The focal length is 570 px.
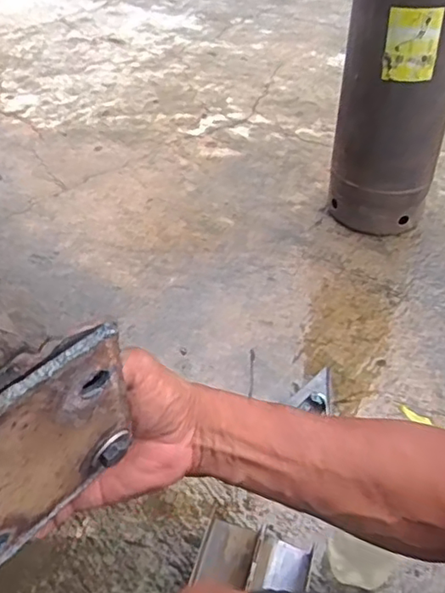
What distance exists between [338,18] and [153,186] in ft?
4.713

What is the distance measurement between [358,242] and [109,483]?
42.20 inches

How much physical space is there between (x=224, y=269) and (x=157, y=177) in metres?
0.430

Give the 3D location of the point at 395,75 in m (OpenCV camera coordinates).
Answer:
(0.344, -0.439, 1.096)

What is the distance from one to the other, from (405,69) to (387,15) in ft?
0.375

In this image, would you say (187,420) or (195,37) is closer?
(187,420)

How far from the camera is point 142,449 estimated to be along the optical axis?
15.23 inches

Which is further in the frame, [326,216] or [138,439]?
[326,216]

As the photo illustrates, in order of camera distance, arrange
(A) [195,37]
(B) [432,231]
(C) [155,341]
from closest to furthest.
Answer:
(C) [155,341] → (B) [432,231] → (A) [195,37]

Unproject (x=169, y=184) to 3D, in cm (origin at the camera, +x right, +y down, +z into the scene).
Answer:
(-14.9, -31.4, 156.7)

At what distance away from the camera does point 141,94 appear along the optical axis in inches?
78.16

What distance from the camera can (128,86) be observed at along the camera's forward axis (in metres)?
2.027

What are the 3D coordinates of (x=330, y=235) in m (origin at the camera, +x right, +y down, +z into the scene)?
(0.263, -0.149, 1.378)

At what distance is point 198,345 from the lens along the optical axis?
114.0 centimetres

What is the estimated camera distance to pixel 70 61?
7.131 ft

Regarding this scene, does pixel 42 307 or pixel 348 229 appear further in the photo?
pixel 348 229

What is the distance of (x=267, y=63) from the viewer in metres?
2.149

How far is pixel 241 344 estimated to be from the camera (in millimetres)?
1142

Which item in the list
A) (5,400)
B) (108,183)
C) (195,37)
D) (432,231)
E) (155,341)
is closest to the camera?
(5,400)

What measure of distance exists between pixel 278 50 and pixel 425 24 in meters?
1.331

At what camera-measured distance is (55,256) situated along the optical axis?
4.430ft

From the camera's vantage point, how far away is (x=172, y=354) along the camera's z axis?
3.699 feet

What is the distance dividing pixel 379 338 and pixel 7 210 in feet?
3.266
